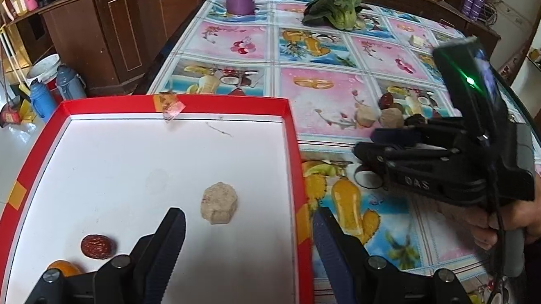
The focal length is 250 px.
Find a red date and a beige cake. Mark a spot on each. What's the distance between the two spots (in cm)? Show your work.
Red date: at (98, 246), depth ≈ 14.8 cm
Beige cake: at (219, 203), depth ≈ 17.3 cm
Gap across the image ≈ 9.2 cm
Depth gap = 17.3 − 14.8 = 2.5 cm
Straight-line distance = √(gap across the image² + depth gap²) = √(9.2² + 2.5²) = 9.5 cm
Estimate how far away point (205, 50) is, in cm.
36.4
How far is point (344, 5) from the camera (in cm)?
38.9
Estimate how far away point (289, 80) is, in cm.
32.2
